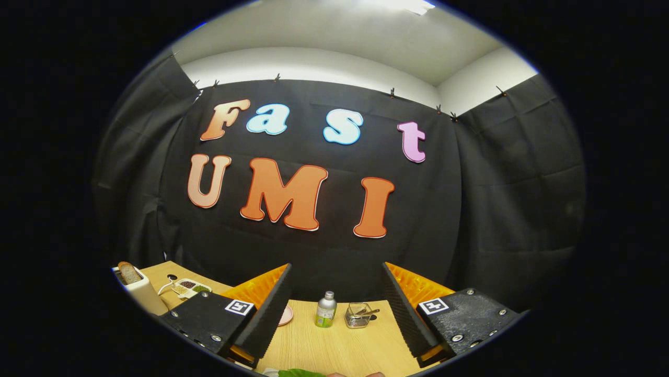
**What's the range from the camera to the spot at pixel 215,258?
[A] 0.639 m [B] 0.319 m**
A

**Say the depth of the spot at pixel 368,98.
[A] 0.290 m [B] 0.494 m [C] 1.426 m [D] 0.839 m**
D

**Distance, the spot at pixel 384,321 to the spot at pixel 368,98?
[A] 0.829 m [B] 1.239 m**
B

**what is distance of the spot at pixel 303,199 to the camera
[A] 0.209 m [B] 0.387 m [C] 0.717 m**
C

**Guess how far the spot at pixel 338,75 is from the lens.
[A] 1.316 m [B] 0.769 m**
A

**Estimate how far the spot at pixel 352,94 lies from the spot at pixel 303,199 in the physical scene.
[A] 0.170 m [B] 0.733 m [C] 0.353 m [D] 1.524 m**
B

